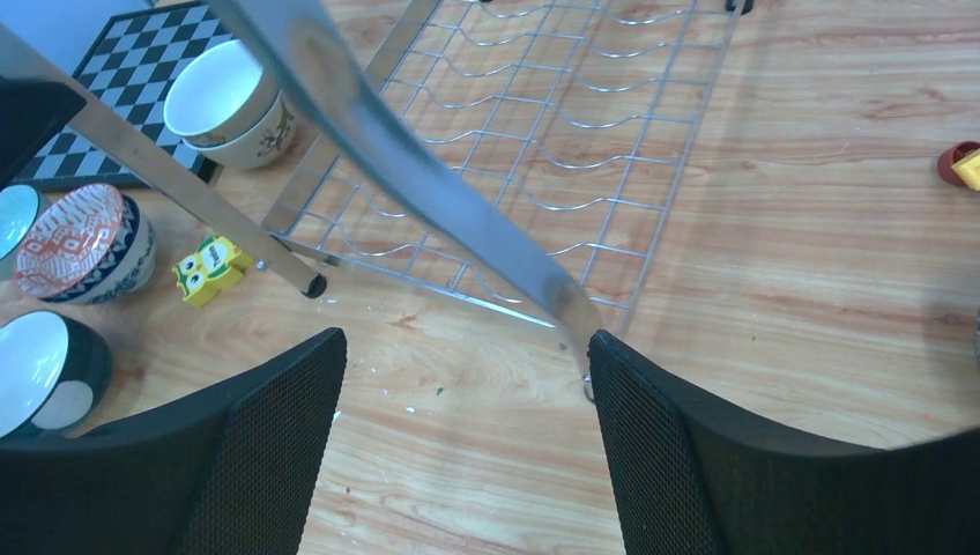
[request] How far does the hand have to reach forward to get level with the bowl at (56, 359)? (Unit: cm) Answer in a sentence.
[reply] I'd say 12.6 cm.
[request] What's the distance between the gripper's fingertips and the rack at (549, 91)? (Unit: cm) Tell me briefly.
[reply] Looks like 37.9 cm.
[request] Which way is the yellow owl block at (209, 271), left or right of the gripper jaws? Answer in a sentence.
[reply] I'm going with left.
[request] how much further does the gripper need to advance to be level with the yellow owl block at (209, 271)
(Unit: cm) Tell me briefly.
[reply] Looks like 21.5 cm.
[request] Looking at the image, how far left or right of the fingertips is the bowl at (56, 359)? (Unit: cm) Tell me briefly.
[reply] Approximately 34.7 cm left.
